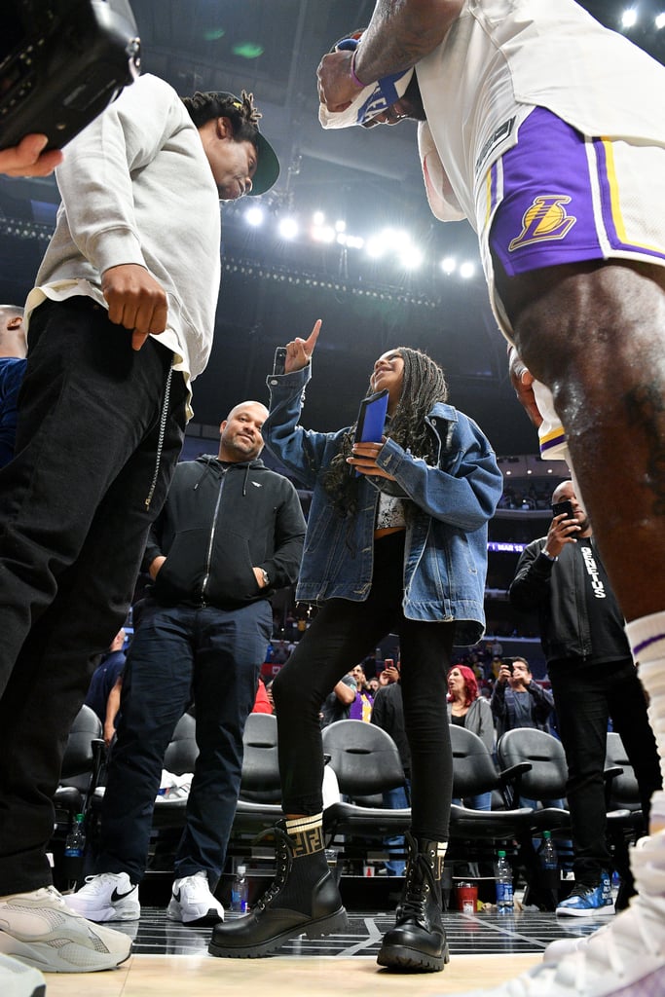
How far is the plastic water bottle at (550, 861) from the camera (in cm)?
391.0
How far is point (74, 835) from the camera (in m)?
3.527
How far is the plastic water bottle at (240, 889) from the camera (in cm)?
326.0
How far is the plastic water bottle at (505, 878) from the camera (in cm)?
395.5
